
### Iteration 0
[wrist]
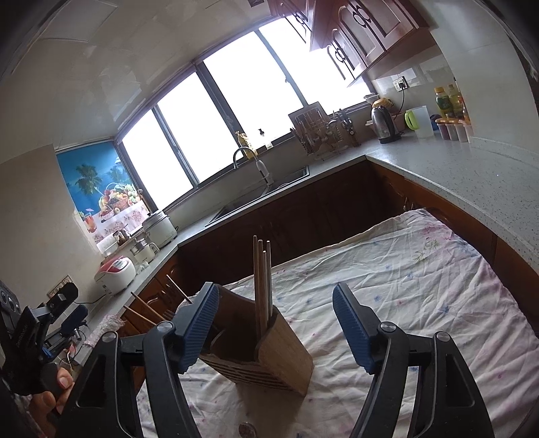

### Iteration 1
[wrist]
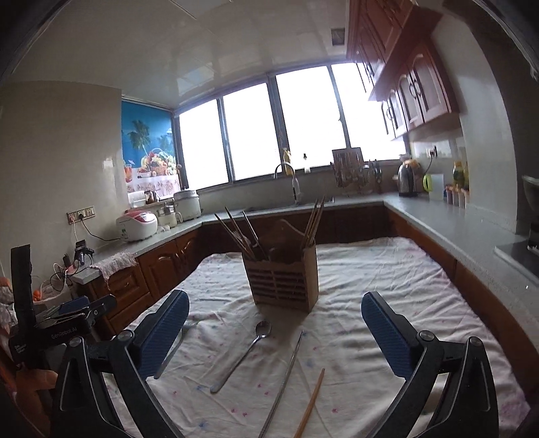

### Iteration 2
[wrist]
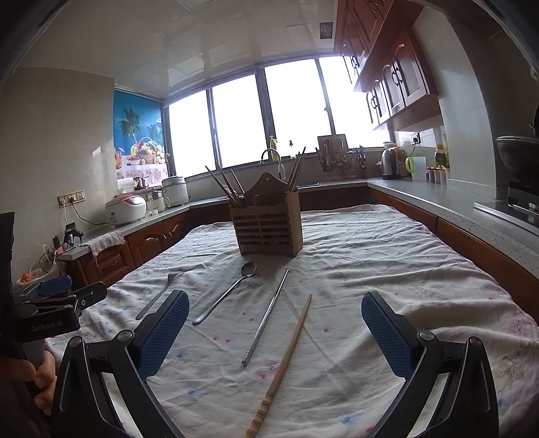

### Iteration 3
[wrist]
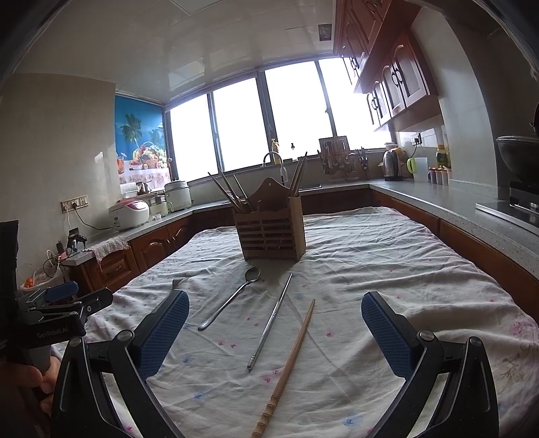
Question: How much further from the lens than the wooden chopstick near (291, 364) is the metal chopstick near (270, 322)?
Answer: About 0.08 m.

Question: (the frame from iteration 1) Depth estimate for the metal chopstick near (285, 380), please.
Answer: About 0.25 m.

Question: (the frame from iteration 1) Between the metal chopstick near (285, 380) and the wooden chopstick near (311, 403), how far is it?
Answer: About 0.06 m.

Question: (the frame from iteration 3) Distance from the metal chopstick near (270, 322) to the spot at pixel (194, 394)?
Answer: About 0.14 m.

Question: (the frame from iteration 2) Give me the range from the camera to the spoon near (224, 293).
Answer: About 0.33 m.

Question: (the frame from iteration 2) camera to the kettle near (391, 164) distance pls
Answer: About 1.29 m.

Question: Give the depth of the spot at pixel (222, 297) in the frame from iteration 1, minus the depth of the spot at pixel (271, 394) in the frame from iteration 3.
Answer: 0.38 m.

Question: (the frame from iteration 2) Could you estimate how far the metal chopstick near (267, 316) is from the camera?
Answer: About 0.26 m.

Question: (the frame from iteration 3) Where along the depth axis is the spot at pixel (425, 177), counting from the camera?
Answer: About 1.06 m.

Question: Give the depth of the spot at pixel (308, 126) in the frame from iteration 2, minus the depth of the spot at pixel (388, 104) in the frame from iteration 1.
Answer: 0.68 m.

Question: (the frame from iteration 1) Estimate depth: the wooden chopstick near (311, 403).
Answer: About 0.20 m.

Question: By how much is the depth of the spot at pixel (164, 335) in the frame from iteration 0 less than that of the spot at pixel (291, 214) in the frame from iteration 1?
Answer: 1.40 m.

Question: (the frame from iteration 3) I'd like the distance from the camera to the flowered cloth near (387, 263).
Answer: About 0.35 m.

